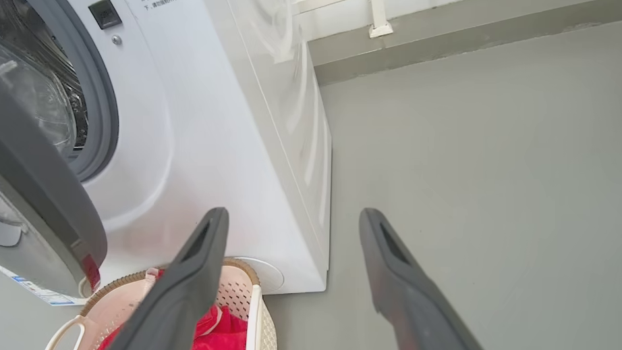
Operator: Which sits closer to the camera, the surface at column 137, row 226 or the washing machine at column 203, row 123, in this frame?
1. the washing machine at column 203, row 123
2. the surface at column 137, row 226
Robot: 1. the washing machine at column 203, row 123
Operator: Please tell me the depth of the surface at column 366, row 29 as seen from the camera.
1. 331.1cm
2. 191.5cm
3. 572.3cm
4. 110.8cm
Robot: 4. 110.8cm
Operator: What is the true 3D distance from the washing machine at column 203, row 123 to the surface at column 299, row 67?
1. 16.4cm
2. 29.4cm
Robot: 2. 29.4cm
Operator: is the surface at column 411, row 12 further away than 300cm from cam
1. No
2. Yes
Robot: 1. No
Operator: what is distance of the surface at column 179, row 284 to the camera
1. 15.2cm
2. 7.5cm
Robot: 2. 7.5cm
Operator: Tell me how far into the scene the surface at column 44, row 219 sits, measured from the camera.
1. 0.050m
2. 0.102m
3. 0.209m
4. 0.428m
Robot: 3. 0.209m
